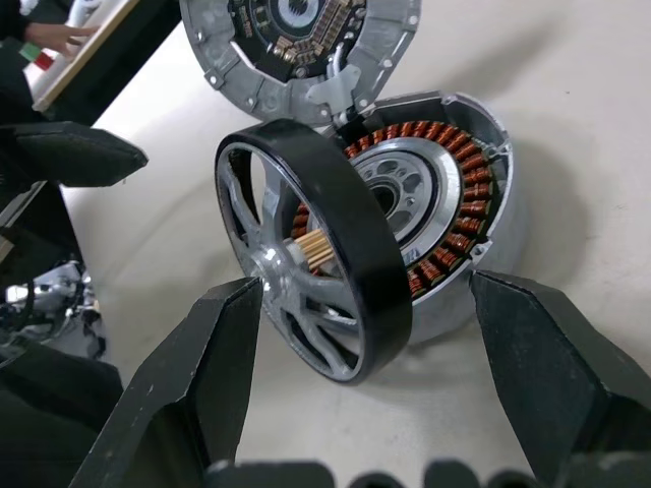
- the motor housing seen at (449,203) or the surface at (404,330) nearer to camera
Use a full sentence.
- In this photo, of the motor housing seen at (449,203) and the surface at (404,330), the one closer to the camera is the surface at (404,330).
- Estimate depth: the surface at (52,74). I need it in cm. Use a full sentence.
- From where the picture was taken, the surface at (52,74) is about 97.6cm away.
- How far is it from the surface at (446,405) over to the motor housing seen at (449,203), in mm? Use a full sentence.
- Between the surface at (446,405) and the motor housing seen at (449,203), the distance is 64mm.
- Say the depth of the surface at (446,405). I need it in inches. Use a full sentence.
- Seen from the camera, the surface at (446,405) lies at a depth of 5.0in.
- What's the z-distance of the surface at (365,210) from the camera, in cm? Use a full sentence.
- The surface at (365,210) has a depth from the camera of 8.9cm.
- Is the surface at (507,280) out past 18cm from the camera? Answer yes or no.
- no
